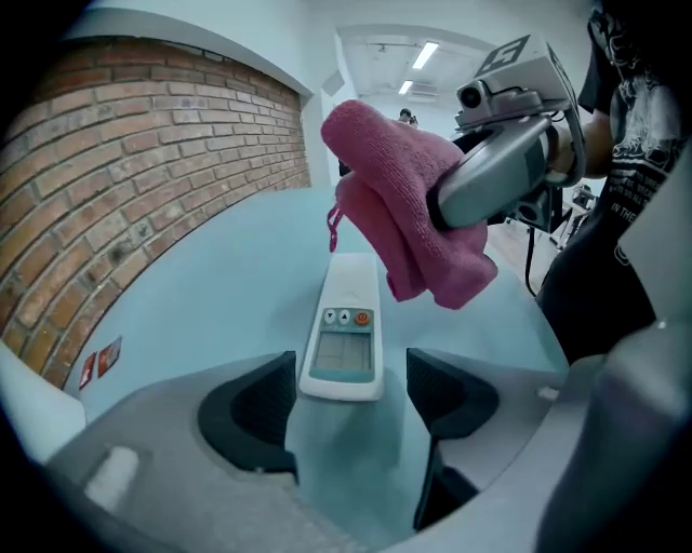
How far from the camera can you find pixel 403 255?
0.318 feet

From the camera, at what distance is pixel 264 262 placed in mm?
229

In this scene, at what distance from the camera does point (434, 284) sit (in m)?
0.100

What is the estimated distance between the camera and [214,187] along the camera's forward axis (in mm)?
461

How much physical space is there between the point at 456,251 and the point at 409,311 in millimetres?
79

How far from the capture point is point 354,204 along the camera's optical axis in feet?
0.309

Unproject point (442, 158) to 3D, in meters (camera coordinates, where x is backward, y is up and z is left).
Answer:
(-0.081, 0.070, -0.056)

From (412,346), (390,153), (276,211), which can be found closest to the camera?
(390,153)

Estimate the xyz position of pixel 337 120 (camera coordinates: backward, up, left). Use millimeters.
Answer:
(-73, 86, 7)

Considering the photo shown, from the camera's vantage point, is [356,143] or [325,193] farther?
[325,193]

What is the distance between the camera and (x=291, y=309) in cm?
16.2

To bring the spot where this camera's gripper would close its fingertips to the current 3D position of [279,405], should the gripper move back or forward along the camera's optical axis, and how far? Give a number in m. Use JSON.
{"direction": "back", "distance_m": 0.060}

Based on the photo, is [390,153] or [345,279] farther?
[345,279]

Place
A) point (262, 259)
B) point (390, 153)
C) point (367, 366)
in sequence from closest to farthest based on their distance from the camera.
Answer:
point (390, 153) < point (367, 366) < point (262, 259)

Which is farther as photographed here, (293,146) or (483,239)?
(293,146)

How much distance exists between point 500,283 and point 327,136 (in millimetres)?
246

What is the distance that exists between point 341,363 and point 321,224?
27.6 cm

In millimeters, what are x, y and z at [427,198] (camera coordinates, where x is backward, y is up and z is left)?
(-84, 42, -44)

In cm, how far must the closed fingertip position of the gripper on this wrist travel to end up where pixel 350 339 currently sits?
0.9

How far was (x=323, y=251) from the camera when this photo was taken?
24.3 cm

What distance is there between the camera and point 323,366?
0.099m

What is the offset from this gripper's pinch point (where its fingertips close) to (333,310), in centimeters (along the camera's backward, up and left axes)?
(-2.3, 2.1, 2.2)

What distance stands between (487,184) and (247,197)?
0.844 metres

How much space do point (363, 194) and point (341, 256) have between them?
112 millimetres

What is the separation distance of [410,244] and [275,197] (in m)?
0.634

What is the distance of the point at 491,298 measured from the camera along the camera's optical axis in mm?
153

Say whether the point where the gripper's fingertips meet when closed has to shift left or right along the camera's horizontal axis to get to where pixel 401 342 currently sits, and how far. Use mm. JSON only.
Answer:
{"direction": "right", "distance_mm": 35}
